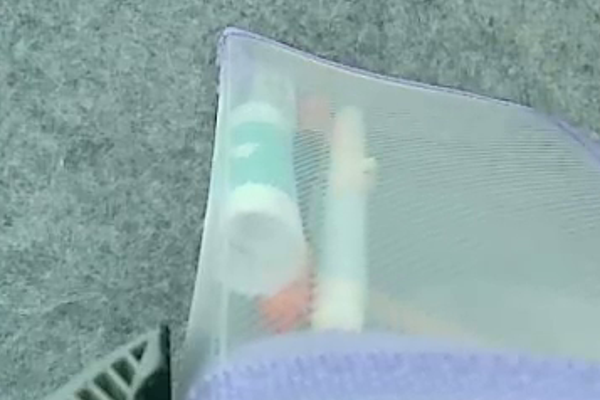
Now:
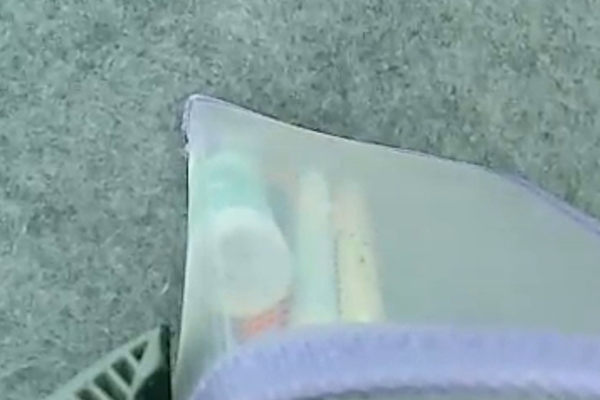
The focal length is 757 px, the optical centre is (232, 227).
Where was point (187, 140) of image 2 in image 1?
[219, 79]
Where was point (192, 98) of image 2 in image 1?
[226, 32]
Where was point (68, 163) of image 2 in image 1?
[103, 96]
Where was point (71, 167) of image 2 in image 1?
[107, 100]
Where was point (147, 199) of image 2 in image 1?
[184, 132]
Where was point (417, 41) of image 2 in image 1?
out of view
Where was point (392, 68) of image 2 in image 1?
out of view
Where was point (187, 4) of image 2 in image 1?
out of view
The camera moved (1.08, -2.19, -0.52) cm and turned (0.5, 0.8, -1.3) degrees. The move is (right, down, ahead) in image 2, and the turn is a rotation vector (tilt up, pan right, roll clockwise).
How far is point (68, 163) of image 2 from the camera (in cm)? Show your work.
Same point in image 1: (103, 96)
Lens distortion: small
Corrected for the turn = (103, 96) rotated by (-0.5, -0.8, 1.3) degrees = (95, 99)
Disparity in y = 99 - 163 = -64 px
Pixels from centre = 99 - 227 = -128 px
Depth = (focal length * move down - pixels from centre * move ahead) / disparity = (757 * (-2.19) - (-128) * (-0.52)) / (-64) = (-1657.83 - 66.56) / (-64) = -1724.39 / (-64) = 26.9 cm
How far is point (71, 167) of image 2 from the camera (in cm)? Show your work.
Same point in image 1: (107, 100)
Lens distortion: small
Corrected for the turn = (107, 100) rotated by (-0.5, -0.8, 1.3) degrees = (99, 104)
Disparity in y = 104 - 167 = -63 px
Pixels from centre = 104 - 227 = -123 px
Depth = (focal length * move down - pixels from centre * move ahead) / disparity = (757 * (-2.19) - (-123) * (-0.52)) / (-63) = (-1657.83 - 63.96) / (-63) = -1721.79 / (-63) = 27.3 cm
